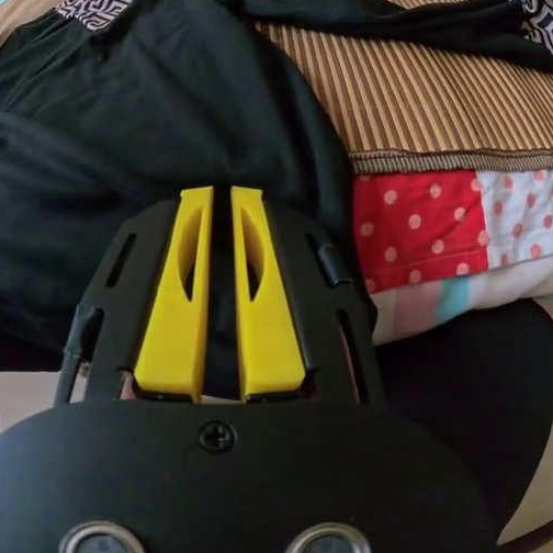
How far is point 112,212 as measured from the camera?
220mm

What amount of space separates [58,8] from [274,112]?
57.0 cm

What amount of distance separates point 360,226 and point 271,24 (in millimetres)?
263

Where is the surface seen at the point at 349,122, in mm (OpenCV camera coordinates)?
(63, -120, 227)

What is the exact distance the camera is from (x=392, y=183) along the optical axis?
214 mm

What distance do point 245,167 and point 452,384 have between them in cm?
23.5

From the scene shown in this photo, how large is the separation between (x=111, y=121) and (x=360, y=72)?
0.249 meters

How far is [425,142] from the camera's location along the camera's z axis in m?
0.216

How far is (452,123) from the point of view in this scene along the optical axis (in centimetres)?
21.7

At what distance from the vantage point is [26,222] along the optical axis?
0.719ft

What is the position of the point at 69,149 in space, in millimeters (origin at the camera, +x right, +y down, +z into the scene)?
(-189, -109, 222)

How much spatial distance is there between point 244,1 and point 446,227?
13.05 inches

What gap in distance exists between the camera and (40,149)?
0.228 m

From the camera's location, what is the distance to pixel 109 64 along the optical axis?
28.1cm

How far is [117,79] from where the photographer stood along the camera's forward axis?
10.53 inches

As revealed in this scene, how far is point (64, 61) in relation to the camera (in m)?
0.292

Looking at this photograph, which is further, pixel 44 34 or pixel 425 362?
pixel 44 34

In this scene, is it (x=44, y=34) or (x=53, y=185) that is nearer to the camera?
(x=53, y=185)

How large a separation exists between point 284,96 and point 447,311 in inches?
8.48

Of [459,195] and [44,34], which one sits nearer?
[459,195]

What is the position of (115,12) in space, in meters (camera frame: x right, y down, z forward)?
(-0.242, -0.407, 0.316)
